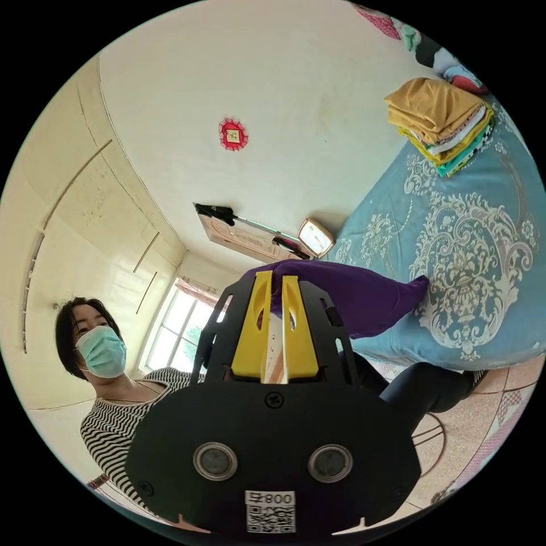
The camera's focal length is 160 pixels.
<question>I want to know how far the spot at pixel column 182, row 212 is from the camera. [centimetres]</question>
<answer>175.0 centimetres.</answer>
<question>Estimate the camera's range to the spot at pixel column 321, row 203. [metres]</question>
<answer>0.956 metres.</answer>
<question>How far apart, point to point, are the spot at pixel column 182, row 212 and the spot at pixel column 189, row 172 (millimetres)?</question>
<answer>822 millimetres.</answer>
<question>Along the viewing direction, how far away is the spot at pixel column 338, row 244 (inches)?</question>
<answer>38.8 inches.</answer>
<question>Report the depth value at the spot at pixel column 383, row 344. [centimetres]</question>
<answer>33.0 centimetres.</answer>
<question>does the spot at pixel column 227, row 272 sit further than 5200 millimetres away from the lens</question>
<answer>No.</answer>
